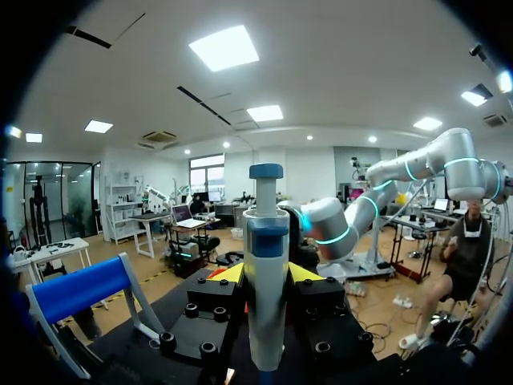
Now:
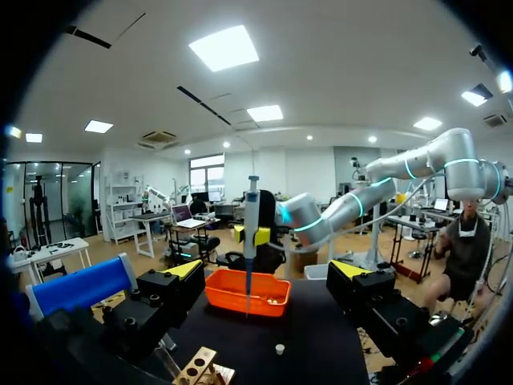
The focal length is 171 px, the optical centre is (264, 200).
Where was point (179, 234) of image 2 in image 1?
[179, 234]
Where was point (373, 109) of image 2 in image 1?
[373, 109]
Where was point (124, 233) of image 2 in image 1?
[124, 233]
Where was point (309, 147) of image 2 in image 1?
[309, 147]
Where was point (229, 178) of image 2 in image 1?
[229, 178]
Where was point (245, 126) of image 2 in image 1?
[245, 126]
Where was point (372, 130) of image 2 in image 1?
[372, 130]
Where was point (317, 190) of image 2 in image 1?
[318, 190]
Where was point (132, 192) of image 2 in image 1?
[132, 192]
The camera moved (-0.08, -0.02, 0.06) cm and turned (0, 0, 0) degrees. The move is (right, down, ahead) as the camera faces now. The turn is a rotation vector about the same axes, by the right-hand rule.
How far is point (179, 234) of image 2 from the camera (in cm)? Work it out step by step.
In image 1: (179, 234)
Lens distortion: too large to triangulate
Depth by eye ≈ 291.6 cm
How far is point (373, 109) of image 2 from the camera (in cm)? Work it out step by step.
In image 1: (373, 109)
Lens distortion: too large to triangulate
Depth by eye ≈ 236.1 cm
